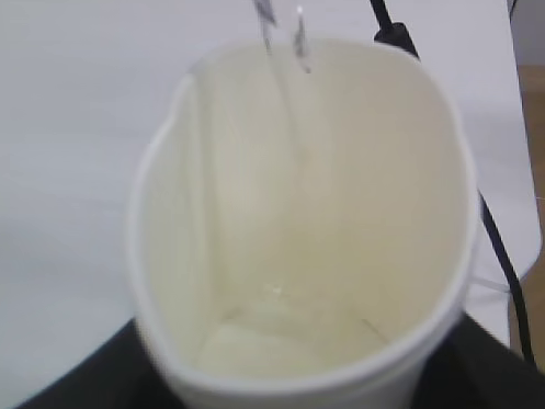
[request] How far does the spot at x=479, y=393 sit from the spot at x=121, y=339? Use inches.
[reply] 2.3
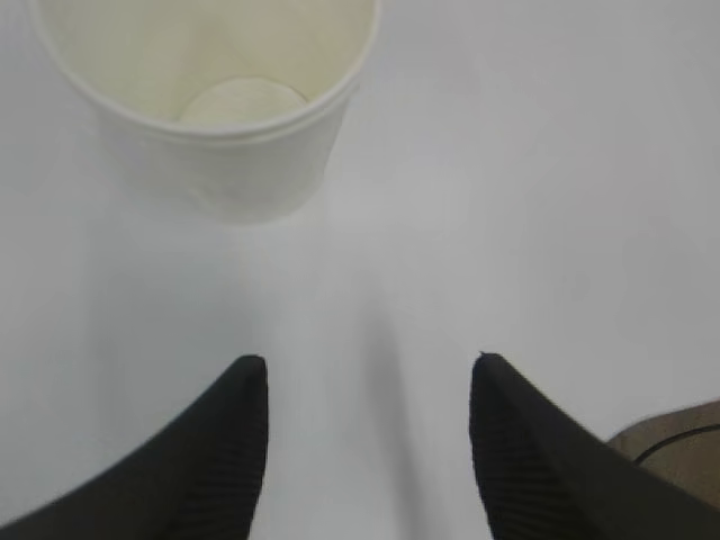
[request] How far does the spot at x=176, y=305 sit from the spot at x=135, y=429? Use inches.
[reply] 1.6
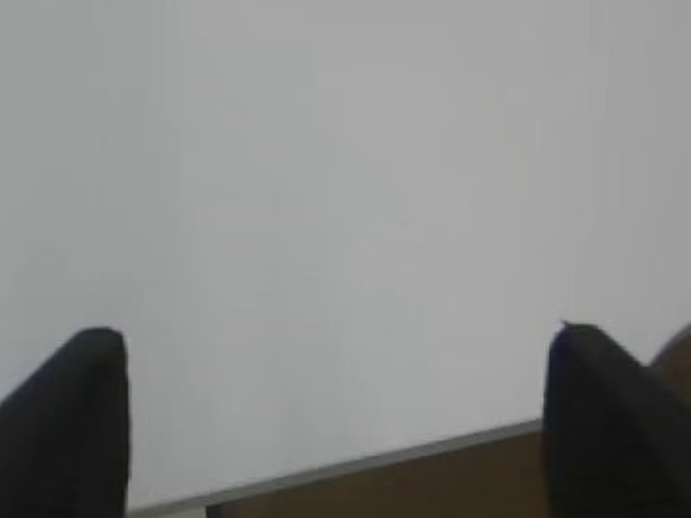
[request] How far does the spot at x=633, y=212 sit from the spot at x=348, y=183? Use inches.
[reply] 4.7
